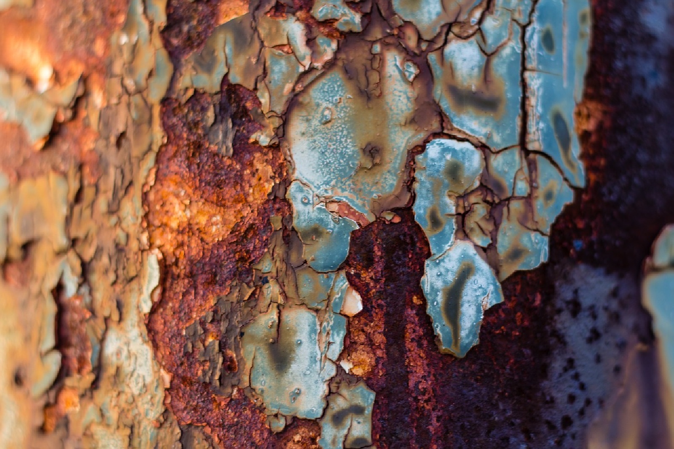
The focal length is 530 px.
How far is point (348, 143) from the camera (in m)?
0.08
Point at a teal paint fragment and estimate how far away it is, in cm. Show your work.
Position in the image: (355, 134)
Opposite edges: (338, 199), (383, 44)
Apparent size = sqrt((383 - 338)**2 + (199 - 44)**2) = 161 px
Physical size ~ 2.3 cm
Depth = focal length * physical size / apparent size = 530 * 2.3 / 161 = 7.6 cm
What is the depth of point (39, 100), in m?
0.08
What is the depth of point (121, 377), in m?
0.08
